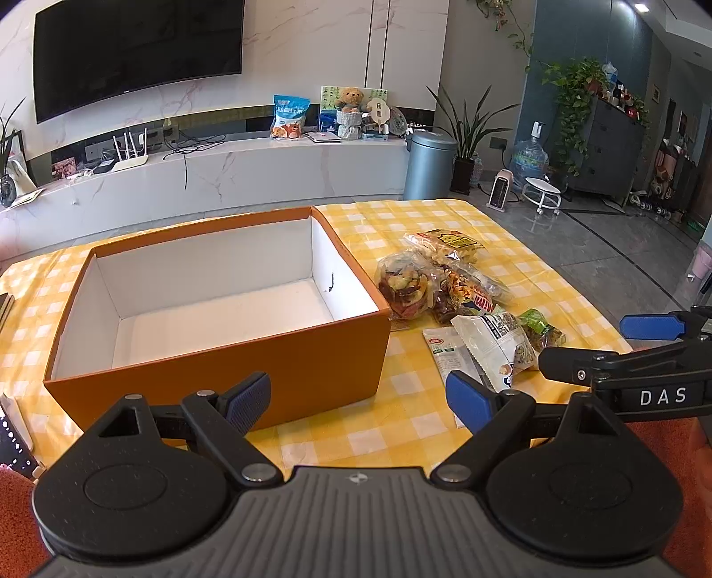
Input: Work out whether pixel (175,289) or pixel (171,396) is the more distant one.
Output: That would be pixel (175,289).
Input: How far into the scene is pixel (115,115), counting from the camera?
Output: It's roughly 4.0 feet from the lens.
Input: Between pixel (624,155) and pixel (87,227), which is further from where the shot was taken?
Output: Pixel (624,155) is more distant.
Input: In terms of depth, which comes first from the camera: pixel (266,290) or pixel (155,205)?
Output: Pixel (266,290) sits closer.
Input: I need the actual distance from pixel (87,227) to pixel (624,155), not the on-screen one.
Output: About 13.7 feet apart.
